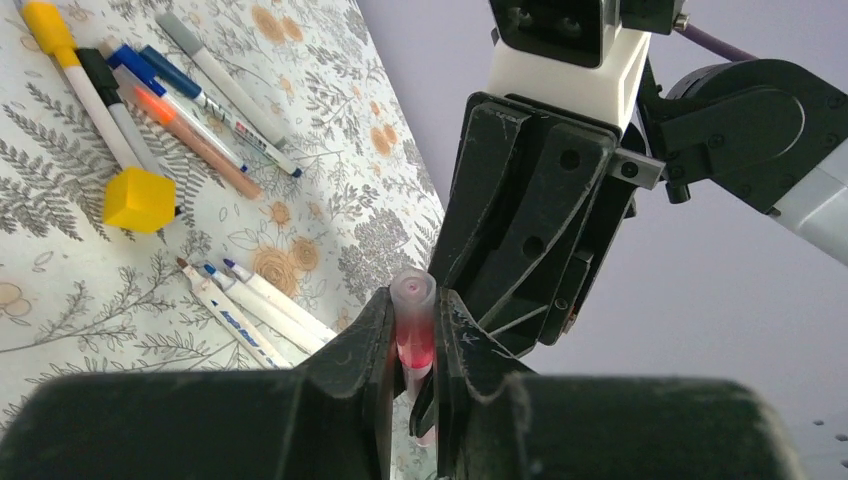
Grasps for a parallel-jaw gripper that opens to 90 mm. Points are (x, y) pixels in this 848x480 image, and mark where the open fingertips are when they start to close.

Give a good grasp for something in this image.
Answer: [[100, 140], [170, 268]]

